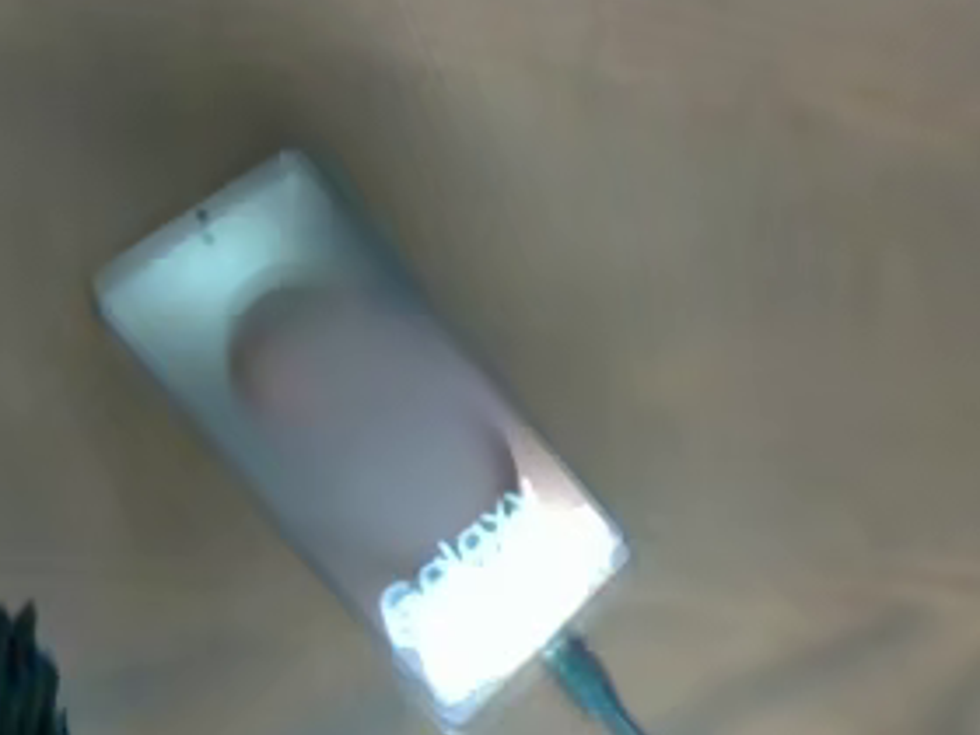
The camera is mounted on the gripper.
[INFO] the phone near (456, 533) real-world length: 6.6 in.
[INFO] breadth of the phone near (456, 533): 3.0 in.
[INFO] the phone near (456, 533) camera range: 13.4 in.
